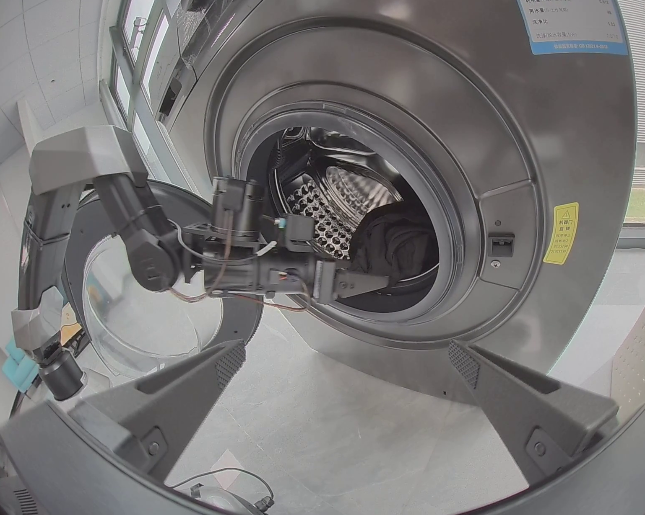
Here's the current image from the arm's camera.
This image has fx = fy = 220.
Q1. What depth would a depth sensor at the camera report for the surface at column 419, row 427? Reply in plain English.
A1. The surface at column 419, row 427 has a depth from the camera of 39.5 centimetres.

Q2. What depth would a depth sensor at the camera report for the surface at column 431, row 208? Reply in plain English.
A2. The surface at column 431, row 208 has a depth from the camera of 16.0 centimetres.

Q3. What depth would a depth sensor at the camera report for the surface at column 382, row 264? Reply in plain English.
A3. The surface at column 382, row 264 has a depth from the camera of 34.9 centimetres.

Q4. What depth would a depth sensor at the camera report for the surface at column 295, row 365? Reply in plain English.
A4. The surface at column 295, row 365 has a depth from the camera of 67.9 centimetres.

